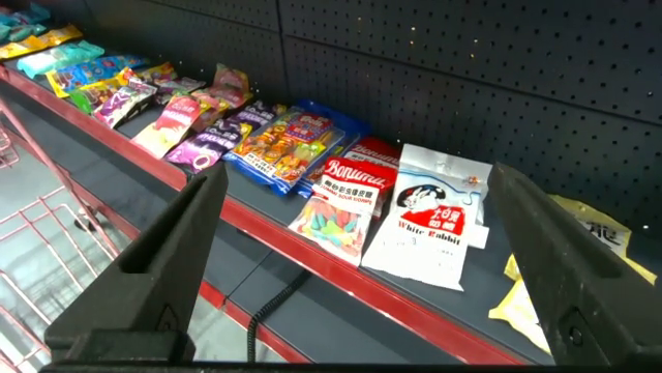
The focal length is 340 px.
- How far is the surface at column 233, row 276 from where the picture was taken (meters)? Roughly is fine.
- I'd estimate 0.96 m.
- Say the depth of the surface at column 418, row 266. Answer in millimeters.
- The camera is 479 mm from the surface at column 418, row 266.
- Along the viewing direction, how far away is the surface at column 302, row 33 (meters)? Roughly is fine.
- 0.67 m, roughly.
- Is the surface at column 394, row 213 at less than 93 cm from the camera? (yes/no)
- yes
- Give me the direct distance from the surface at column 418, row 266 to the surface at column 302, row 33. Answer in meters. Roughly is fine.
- Around 0.49 m, point to point.
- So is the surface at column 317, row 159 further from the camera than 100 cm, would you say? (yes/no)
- no
